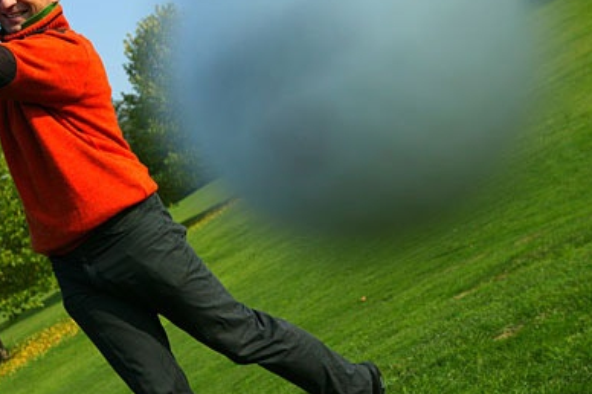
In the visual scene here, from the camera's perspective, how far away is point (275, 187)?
10.3 m

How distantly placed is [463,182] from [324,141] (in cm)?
276

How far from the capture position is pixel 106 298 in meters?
4.26

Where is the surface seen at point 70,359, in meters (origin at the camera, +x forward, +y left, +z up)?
(24.34, 6.24, -4.52)

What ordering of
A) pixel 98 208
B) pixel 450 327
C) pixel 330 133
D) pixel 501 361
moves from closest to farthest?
pixel 98 208
pixel 501 361
pixel 450 327
pixel 330 133

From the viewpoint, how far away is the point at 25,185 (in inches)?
167

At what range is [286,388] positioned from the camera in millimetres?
8535

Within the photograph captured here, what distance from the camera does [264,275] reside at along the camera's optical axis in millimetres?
21357

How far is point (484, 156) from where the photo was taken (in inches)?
425

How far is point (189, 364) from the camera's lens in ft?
47.7

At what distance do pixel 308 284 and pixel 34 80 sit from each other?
13.5m

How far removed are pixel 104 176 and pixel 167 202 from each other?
174 ft

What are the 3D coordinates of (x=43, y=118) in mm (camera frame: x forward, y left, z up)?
(4113, 1190, 371)

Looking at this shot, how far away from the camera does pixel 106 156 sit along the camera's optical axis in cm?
420

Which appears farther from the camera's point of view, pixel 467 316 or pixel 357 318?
pixel 357 318

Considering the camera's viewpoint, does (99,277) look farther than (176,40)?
No

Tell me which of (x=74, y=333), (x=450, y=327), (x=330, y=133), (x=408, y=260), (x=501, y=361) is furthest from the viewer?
(x=74, y=333)

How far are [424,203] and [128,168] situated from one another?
26.6ft

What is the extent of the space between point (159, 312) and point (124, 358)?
281 mm

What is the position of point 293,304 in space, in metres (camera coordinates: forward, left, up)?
(15.80, 0.05, -1.90)

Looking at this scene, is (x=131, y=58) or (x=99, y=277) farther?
(x=131, y=58)

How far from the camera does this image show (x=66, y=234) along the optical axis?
4.09 meters

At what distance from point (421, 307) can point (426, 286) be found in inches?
52.7
